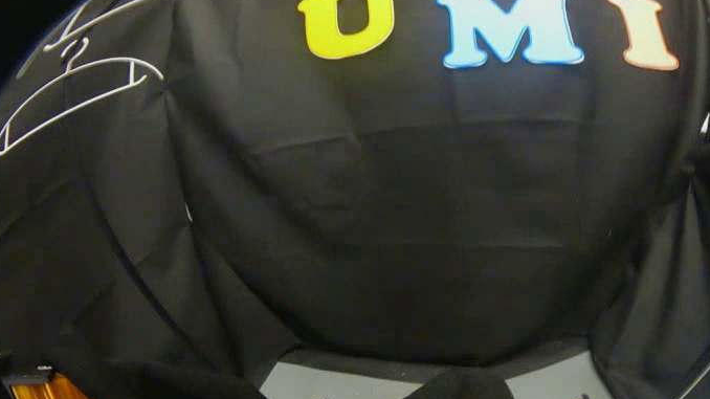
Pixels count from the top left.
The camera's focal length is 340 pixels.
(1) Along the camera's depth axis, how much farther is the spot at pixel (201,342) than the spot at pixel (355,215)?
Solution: about 15.3 centimetres
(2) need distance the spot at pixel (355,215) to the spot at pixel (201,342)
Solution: about 83.7 centimetres
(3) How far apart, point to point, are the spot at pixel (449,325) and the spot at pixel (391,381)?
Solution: about 33.3 centimetres
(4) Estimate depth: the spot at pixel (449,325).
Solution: about 99.3 centimetres
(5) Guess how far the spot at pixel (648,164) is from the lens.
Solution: about 63.9 centimetres
